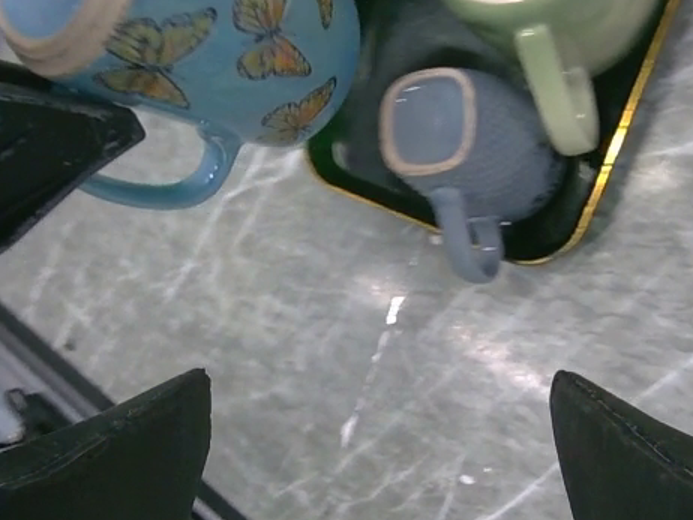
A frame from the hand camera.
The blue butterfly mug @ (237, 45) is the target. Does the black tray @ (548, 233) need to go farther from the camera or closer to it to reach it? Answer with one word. closer
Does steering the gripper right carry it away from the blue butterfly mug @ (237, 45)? yep
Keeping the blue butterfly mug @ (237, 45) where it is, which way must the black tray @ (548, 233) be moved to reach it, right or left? left
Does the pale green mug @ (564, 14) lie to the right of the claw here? yep
